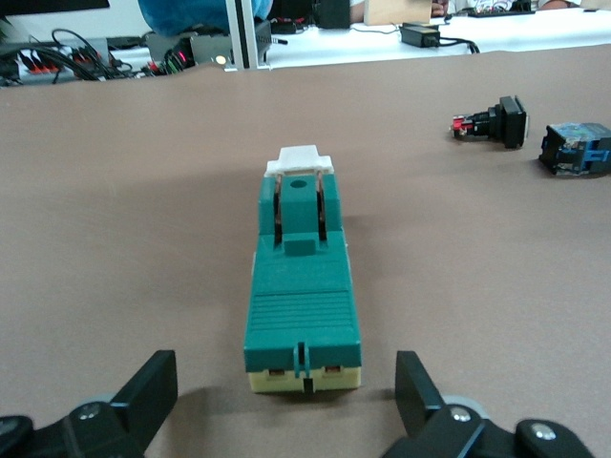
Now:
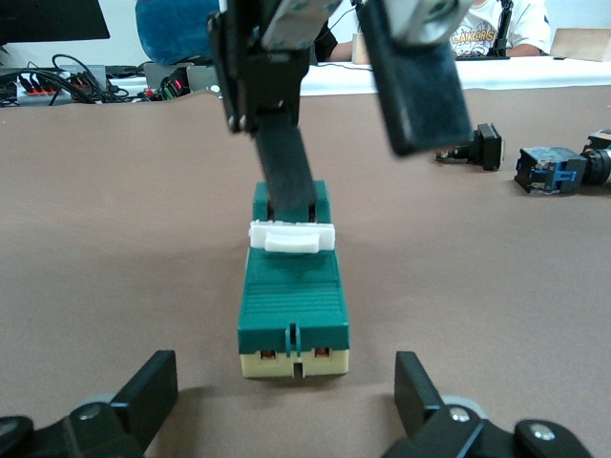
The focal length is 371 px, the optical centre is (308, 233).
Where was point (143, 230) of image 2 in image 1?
[149, 224]
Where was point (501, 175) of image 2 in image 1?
[525, 153]
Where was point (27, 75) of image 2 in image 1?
[27, 53]
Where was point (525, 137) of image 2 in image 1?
[552, 109]
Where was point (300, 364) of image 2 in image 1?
[310, 380]
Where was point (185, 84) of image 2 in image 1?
[190, 56]
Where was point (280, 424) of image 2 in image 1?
[290, 444]
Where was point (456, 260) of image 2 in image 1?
[475, 254]
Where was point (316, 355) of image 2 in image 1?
[326, 371]
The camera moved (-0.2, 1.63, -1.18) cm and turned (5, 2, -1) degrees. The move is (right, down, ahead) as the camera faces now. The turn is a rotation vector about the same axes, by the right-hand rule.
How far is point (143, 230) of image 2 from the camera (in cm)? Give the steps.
Match in image 1: (149, 224)
Lens distortion: small
Without the rotation = (149, 224) rotated by (-5, -2, 1) degrees = (133, 254)
Parallax in y = 254 - 230 = 24 px
Pixels from centre = 254 - 233 = 21 px
Depth = (focal length * move down - pixels from centre * move ahead) / parallax = (371 * 1.63 - 21 * (-1.18)) / 24 = (604.73 - (-24.78)) / 24 = 629.51 / 24 = 26.2 cm
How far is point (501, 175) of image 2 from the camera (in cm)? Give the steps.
Match in image 1: (525, 153)
Lens distortion: small
Without the rotation = (525, 153) rotated by (-5, -2, 1) degrees = (506, 191)
Parallax in y = 191 - 175 = 16 px
Pixels from centre = 191 - 233 = -42 px
Depth = (focal length * move down - pixels from centre * move ahead) / parallax = (371 * 1.63 - (-42) * (-1.18)) / 16 = (604.73 - 49.56) / 16 = 555.17 / 16 = 34.7 cm
